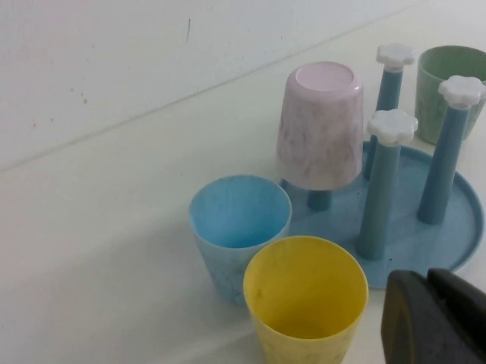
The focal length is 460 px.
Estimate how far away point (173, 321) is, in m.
0.379
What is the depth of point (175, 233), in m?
0.450
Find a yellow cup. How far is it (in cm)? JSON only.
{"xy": [306, 286], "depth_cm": 34.4}
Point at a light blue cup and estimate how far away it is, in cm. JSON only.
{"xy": [240, 212], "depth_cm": 38.8}
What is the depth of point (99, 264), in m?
0.429
